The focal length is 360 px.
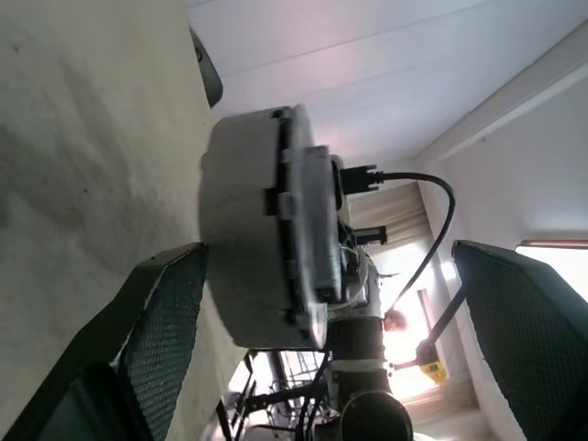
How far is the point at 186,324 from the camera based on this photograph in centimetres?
8.7

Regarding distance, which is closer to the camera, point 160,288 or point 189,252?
point 160,288

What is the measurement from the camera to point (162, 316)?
7.1 cm

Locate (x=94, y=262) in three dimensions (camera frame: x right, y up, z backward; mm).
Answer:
(-110, -22, -195)

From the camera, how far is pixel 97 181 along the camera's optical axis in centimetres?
21.8

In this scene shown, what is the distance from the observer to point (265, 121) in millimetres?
117

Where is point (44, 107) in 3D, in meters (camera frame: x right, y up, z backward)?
(-0.129, 0.059, -0.184)

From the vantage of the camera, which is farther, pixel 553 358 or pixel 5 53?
pixel 5 53

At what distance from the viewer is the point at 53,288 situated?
0.527ft

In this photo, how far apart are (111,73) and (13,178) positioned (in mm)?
163

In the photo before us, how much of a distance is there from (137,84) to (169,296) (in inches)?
12.67

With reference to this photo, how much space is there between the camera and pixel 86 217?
198mm

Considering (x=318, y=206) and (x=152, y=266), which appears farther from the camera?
(x=318, y=206)

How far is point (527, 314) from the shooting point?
7.2cm

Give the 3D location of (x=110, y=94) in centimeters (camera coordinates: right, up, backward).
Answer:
(-13.8, 9.5, -26.8)

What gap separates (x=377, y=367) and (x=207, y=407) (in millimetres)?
153

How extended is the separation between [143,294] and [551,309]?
7.5 centimetres

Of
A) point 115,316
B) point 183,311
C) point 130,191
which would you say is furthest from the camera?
point 130,191

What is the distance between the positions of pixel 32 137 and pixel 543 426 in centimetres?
21.5

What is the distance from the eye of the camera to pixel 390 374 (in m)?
0.341

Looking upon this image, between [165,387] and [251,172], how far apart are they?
0.197 feet

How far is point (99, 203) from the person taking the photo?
8.42 inches

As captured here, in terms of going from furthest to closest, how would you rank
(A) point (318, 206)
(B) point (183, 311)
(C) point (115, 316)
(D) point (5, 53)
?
(D) point (5, 53), (A) point (318, 206), (B) point (183, 311), (C) point (115, 316)
